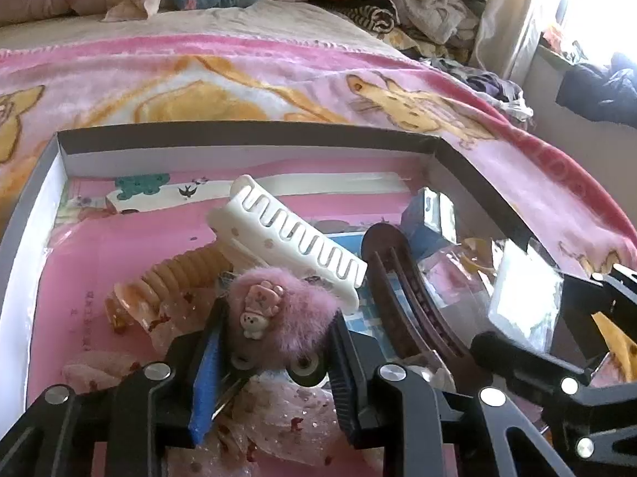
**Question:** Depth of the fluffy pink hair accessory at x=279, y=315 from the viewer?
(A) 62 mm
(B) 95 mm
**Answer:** (B)

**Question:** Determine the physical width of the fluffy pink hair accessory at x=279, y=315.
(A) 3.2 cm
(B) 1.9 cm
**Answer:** (A)

